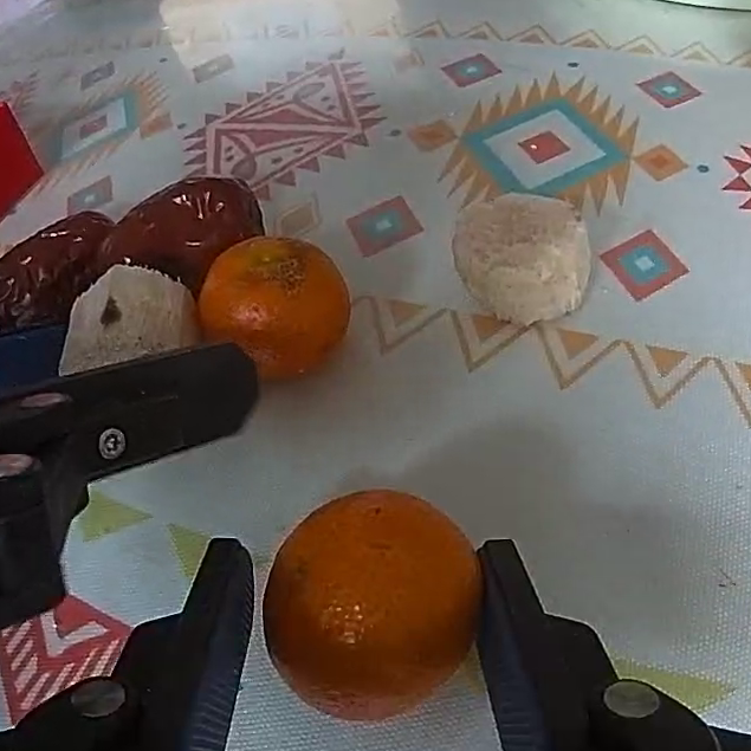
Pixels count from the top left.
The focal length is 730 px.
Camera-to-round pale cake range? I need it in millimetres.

154

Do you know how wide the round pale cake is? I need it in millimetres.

32

